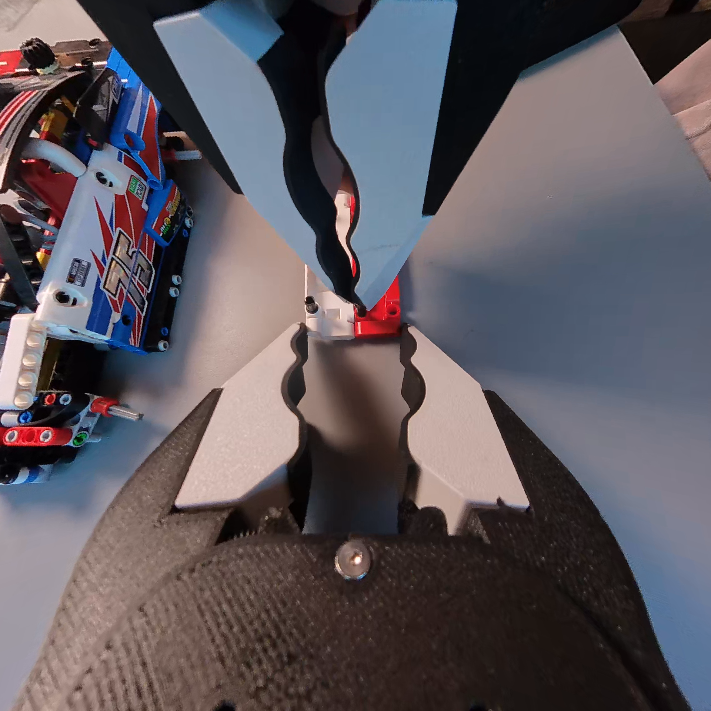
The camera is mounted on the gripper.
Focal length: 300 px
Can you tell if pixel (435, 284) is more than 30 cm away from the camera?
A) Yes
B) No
B

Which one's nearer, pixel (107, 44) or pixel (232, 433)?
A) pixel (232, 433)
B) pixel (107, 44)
A

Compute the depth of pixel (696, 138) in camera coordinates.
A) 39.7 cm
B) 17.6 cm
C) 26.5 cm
B

